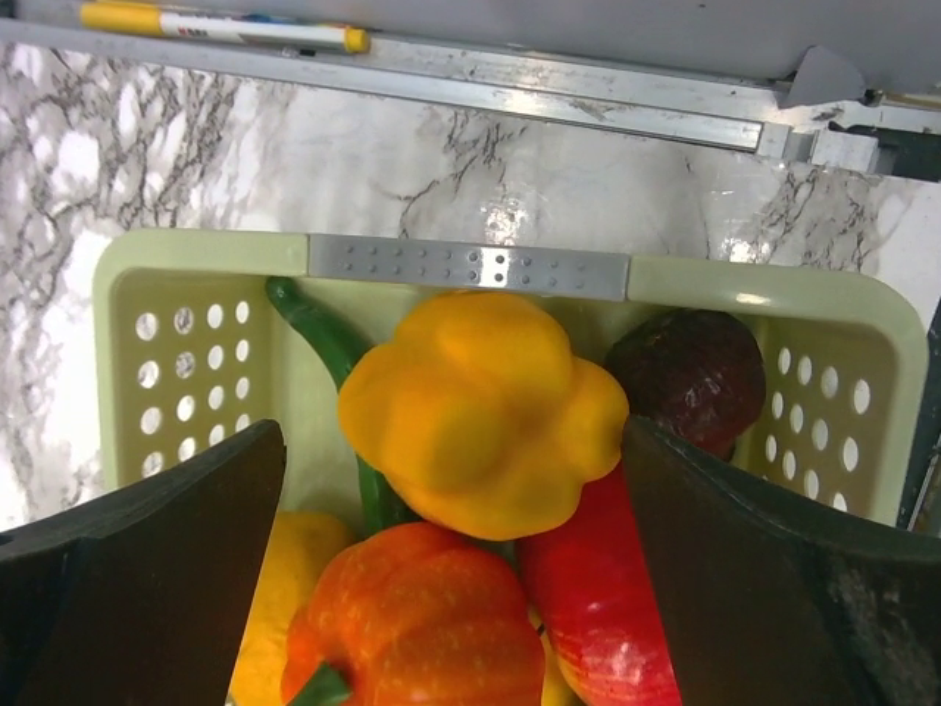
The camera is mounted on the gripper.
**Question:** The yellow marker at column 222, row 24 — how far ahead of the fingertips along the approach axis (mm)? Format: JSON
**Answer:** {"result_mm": 201}

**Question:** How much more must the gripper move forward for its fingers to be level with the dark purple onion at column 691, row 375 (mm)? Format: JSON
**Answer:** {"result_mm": 22}

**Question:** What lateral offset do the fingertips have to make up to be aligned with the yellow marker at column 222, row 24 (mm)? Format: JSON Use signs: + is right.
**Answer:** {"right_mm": -106}

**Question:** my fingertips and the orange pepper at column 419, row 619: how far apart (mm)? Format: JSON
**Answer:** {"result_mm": 48}

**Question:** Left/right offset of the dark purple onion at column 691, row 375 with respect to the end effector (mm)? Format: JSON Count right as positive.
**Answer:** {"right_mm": 70}

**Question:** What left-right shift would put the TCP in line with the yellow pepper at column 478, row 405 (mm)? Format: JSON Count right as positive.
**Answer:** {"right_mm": 7}

